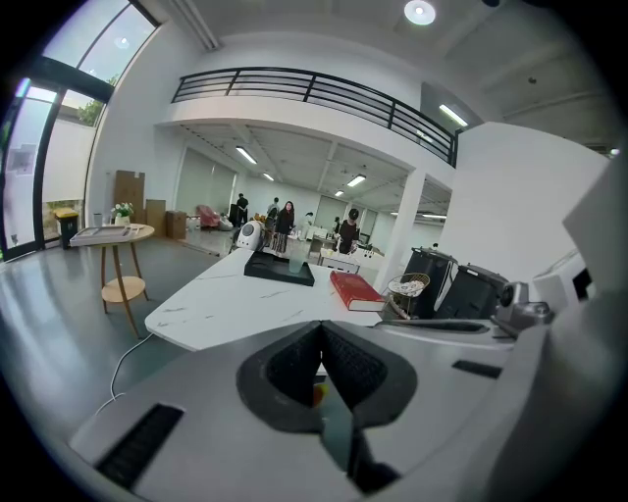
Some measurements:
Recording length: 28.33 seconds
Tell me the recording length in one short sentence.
The recording length is 28.33 seconds.
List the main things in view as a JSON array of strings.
["gripper", "white marble-patterned table", "black tray", "pale green cup", "red book", "woven basket", "round wooden side table", "potted plant", "cardboard boxes", "balcony with black railing", "people", "ceiling lights"]
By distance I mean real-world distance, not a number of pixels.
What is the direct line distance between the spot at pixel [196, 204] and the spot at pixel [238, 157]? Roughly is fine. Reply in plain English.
Just about 7 ft.
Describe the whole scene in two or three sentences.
A wide fisheye view shows a bright, white-walled room with a black-railed balcony and tall windows on the left. In front of the gripper is a white marble-patterned table holding a black tray and a red book. Several people stand in the background among work tables.
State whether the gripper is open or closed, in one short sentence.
The gripper looks closed or nearly closed, with its fingertips meeting.
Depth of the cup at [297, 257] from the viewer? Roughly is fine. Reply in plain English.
Roughly 2 ft.
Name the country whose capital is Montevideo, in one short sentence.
Montevideo is the capital of Uruguay.
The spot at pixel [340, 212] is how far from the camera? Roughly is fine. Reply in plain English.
Close to 17 ft.
